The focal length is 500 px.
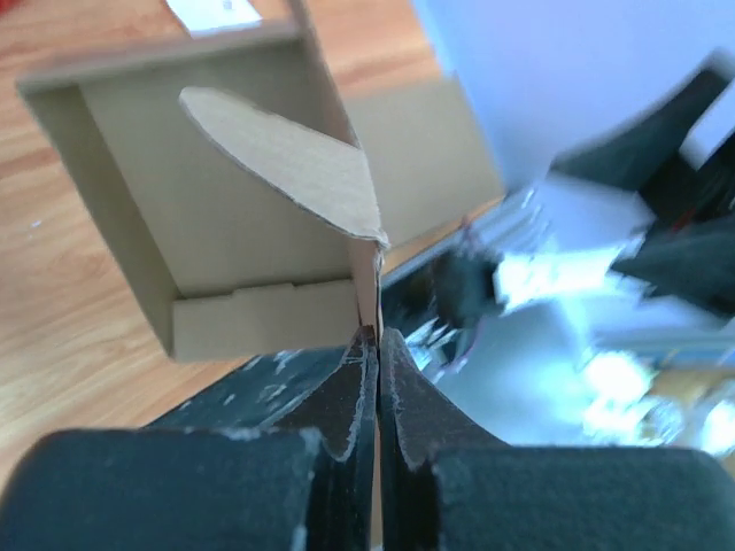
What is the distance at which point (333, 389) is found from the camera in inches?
3.81

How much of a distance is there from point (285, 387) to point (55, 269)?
0.252 metres

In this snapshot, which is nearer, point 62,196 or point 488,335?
point 62,196

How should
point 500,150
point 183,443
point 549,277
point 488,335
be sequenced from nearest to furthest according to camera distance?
point 183,443
point 549,277
point 488,335
point 500,150

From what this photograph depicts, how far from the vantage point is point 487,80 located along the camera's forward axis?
79.2 cm

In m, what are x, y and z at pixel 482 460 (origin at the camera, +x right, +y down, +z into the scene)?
(0.008, 0.012, 0.032)

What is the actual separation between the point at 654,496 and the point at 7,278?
0.531 m

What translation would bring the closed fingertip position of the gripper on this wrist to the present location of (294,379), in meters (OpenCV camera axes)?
(-0.085, 0.098, 0.410)

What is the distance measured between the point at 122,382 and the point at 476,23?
0.692m

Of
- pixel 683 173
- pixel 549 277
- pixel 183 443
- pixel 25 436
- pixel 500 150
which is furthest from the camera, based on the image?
pixel 500 150

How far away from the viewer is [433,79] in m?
0.678

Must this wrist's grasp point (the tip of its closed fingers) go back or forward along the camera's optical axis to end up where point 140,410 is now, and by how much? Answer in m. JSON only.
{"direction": "forward", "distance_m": 0.330}

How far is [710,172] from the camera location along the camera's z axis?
30.3 centimetres

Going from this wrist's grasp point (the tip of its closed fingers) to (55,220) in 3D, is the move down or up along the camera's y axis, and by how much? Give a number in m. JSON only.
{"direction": "up", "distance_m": 0.070}

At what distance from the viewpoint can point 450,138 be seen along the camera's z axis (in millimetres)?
649

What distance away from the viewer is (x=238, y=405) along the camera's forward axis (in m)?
0.524

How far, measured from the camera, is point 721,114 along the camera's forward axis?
0.585m

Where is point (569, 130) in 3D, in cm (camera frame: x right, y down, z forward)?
(30.2, -21.7, 73.2)

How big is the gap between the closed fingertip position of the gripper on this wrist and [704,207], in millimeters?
270

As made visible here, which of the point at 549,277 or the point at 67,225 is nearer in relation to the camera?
the point at 67,225

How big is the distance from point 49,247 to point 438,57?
0.589 m

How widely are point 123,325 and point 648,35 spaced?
0.688 meters

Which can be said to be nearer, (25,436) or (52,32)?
(25,436)

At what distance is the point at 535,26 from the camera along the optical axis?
696 mm

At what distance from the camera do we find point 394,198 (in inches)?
23.29

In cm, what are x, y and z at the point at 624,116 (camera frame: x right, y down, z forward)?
(35.2, -21.8, 66.7)

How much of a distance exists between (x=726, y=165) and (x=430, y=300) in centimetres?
34.8
